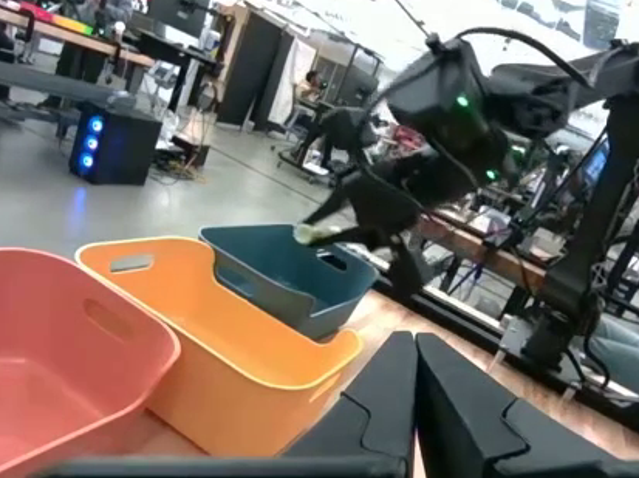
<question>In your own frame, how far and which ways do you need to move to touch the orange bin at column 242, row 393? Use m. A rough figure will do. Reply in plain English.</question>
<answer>Should be 0.09 meters to the left, 0.12 meters down and 0.16 meters forward.</answer>
